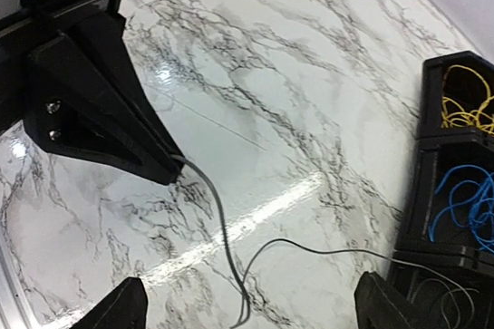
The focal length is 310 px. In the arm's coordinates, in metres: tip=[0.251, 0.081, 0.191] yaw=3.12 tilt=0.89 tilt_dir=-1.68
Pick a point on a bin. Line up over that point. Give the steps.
Bin: at (439, 130)
Where the gripper would land: (230, 281)
Gap right in the picture ≈ 0.210 m
Gap up in the picture ≈ 0.130 m
Picture right, in the arm's axes = (cos(yaw), sin(yaw)) = (cos(3.12), sin(3.12)) = (-1.000, 0.022)
Picture up, in the arm's axes = (-sin(yaw), cos(yaw)) = (-0.022, -1.000)
Move = gap right × picture right + gap up × picture up = 0.210 × (-1.000, 0.022) + 0.130 × (-0.022, -1.000) = (-0.213, -0.125) m
Target = tip + move = (0.251, 0.081) + (-0.213, -0.125) = (0.038, -0.044) m
Distance to move = √((-0.213)² + (-0.125)²) = 0.247 m
Lined up before the move (within 0.02 m)? 0.247 ≥ 0.02, so no
